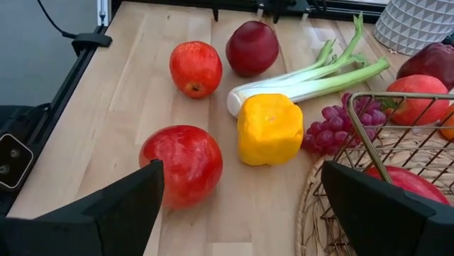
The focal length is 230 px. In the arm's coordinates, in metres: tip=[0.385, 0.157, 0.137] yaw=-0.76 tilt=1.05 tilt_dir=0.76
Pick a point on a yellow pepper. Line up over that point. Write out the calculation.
Yellow pepper: at (269, 129)
Going straight down, the gripper lands at: (223, 245)
Gap right in the image ≈ 0.041 m
Gap up in the image ≈ 0.093 m
Image right, in the arm's axes = (cos(yaw), sin(yaw)) = (cos(-0.76), sin(-0.76)) = (0.725, -0.689)
Image up, in the arm's axes = (-sin(yaw), cos(yaw)) = (0.689, 0.725)
Move = gap right * image right + gap up * image up = 0.041 * (0.725, -0.689) + 0.093 * (0.689, 0.725) = (0.094, 0.039) m
Goal = tip + move = (0.385, 0.157) + (0.094, 0.039) = (0.479, 0.196) m
Distance to move = sqrt(0.094^2 + 0.039^2) = 0.102 m
Lined up already (within 0.02 m)? 0.102 >= 0.02, so no
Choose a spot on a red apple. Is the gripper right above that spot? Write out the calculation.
Red apple: at (181, 163)
Going straight down, the gripper lands at: (223, 245)
Gap right in the image ≈ -0.043 m
Gap up in the image ≈ 0.051 m
Image right, in the arm's axes = (cos(yaw), sin(yaw)) = (cos(-0.76), sin(-0.76)) = (0.725, -0.689)
Image up, in the arm's axes = (-sin(yaw), cos(yaw)) = (0.689, 0.725)
Move = gap right * image right + gap up * image up = -0.043 * (0.725, -0.689) + 0.051 * (0.689, 0.725) = (0.004, 0.067) m
Goal = tip + move = (0.385, 0.157) + (0.004, 0.067) = (0.389, 0.224) m
Distance to move = sqrt(0.004^2 + 0.067^2) = 0.067 m
Lined up (within 0.02 m)? 0.067 >= 0.02, so no
